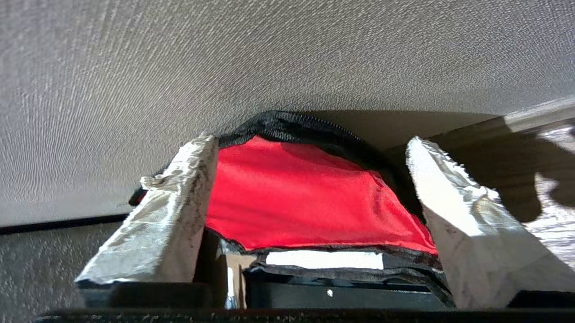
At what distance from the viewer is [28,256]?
511 millimetres

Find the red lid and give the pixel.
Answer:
(305,202)

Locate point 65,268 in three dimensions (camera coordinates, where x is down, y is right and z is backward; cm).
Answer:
(19.8, -41.9, -53.9)

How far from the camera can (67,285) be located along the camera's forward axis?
537mm

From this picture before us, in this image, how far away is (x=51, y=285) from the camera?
0.52 meters

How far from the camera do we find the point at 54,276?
526mm

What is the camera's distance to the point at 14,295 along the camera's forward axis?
0.49 meters

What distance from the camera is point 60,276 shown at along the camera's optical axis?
0.53m

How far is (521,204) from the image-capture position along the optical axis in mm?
303

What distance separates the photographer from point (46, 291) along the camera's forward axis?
0.51 m

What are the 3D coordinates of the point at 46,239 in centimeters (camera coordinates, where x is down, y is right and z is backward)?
(14.1, -45.1, -53.3)
